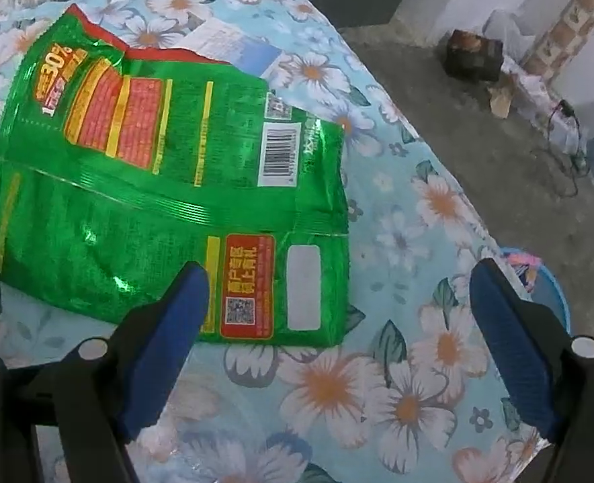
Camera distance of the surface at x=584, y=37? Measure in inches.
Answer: 46.6 inches from the camera.
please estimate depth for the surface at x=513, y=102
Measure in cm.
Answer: The surface at x=513, y=102 sits about 135.8 centimetres away.
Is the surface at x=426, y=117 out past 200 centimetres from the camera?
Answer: nope
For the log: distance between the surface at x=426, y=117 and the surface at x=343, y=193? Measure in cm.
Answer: Roughly 106.5 centimetres in a straight line.
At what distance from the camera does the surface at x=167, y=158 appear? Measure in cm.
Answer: Roughly 22.9 centimetres from the viewpoint.
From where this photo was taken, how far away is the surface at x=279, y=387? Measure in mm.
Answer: About 214 millimetres.
